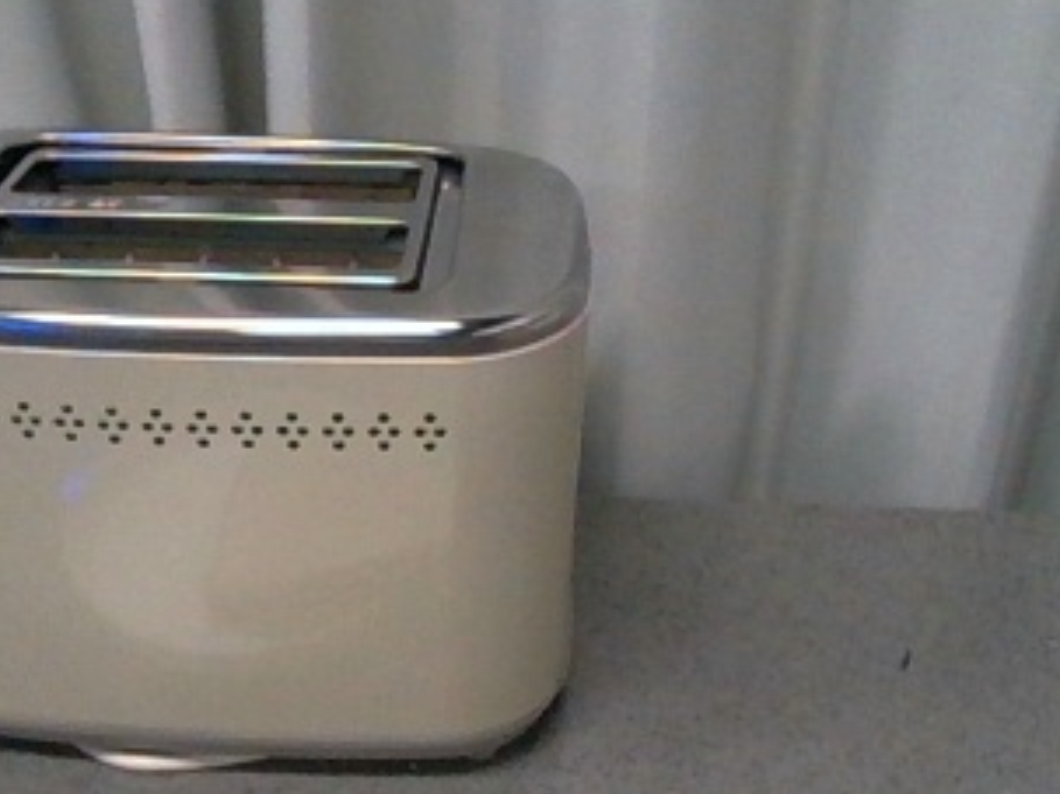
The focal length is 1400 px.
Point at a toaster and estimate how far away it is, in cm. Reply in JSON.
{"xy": [201, 421], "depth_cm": 41.2}
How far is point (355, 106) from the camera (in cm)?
59.6
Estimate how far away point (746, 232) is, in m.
0.612
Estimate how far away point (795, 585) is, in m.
0.587
